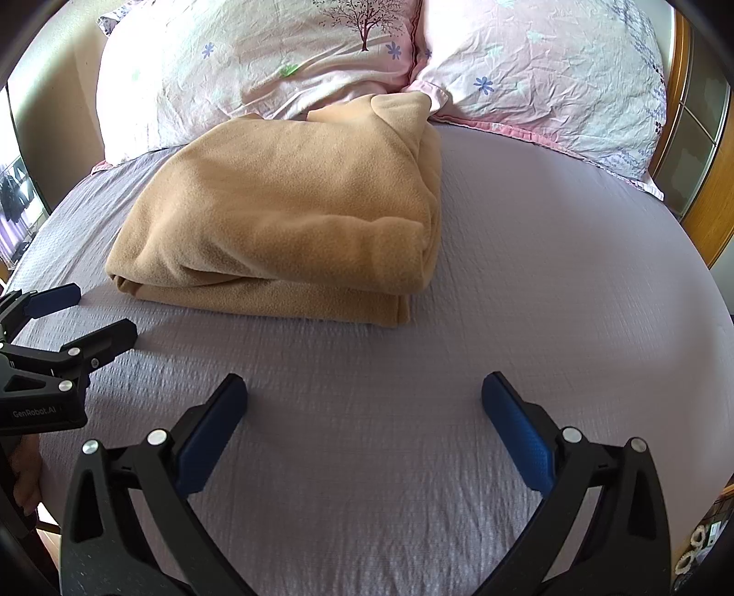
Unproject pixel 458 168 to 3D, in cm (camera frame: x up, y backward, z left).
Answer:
(12.1, -23.1, -8.6)

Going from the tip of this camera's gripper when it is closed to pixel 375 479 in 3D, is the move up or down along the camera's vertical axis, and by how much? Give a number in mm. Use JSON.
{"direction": "down", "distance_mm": 31}

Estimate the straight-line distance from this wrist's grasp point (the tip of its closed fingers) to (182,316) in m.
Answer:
0.107

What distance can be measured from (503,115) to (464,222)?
244 mm

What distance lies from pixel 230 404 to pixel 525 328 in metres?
0.140

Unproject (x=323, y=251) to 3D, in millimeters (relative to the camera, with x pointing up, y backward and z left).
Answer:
(17, -97, 15)

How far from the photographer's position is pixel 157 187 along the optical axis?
129 mm

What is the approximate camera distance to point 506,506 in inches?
3.11

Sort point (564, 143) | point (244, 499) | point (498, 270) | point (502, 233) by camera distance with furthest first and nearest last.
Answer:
point (564, 143) > point (502, 233) > point (498, 270) > point (244, 499)

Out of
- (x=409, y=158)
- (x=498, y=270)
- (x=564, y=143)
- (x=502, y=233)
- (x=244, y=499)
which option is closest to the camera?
(x=244, y=499)

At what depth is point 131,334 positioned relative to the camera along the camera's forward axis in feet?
0.388

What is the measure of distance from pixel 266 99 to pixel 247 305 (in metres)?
0.290

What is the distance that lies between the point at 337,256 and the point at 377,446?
0.241ft

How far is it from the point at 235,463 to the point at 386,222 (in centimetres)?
11.4

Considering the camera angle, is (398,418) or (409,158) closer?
(398,418)

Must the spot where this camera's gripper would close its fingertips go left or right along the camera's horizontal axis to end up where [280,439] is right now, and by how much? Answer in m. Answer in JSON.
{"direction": "left", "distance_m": 0.035}

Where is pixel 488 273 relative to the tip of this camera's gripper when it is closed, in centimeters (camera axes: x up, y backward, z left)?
(5.1, -2.2, -6.9)

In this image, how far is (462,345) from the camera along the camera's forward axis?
4.92 inches

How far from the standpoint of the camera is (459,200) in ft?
0.644

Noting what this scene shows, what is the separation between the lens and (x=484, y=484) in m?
0.086

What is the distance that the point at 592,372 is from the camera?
111 millimetres

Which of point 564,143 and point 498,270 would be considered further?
point 564,143

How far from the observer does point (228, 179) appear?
0.127 meters

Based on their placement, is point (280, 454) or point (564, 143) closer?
point (280, 454)

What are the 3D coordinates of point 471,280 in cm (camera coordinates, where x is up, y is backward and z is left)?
(1.0, -14.9, -5.8)

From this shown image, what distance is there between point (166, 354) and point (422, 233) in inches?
5.44

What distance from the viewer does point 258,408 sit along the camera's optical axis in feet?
0.350
